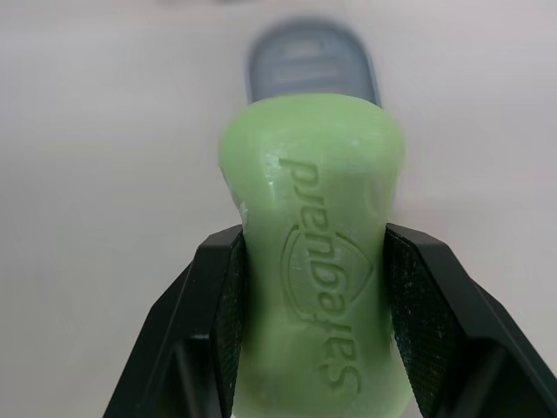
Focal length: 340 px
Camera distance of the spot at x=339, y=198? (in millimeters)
78 millimetres.

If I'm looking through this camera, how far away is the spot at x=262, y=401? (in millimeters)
80 millimetres.

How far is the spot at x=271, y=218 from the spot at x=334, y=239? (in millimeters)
15 millimetres.

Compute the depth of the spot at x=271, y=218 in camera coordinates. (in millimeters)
79 millimetres.

